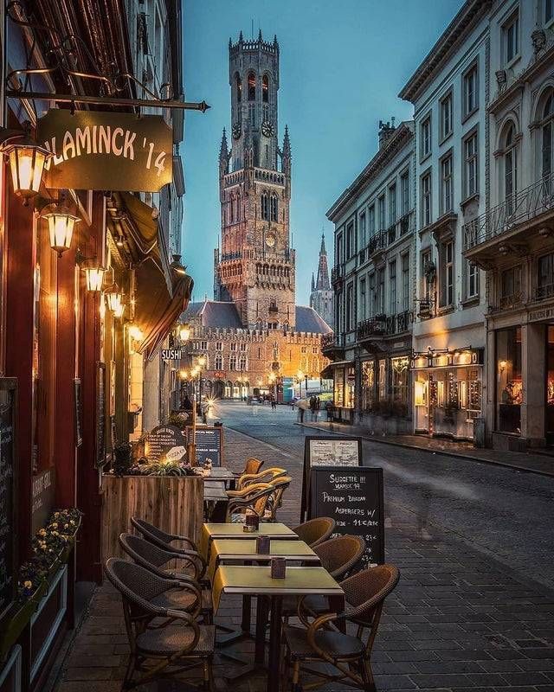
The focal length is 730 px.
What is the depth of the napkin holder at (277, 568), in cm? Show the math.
Opposite edges: (278, 557), (278, 579)
Real size ~ 15.7 cm
Size in pixels = 579 - 557 = 22 px
Distance = focal length * real size / size in pixels = 730 * 15.7 / 22 = 521.0 cm
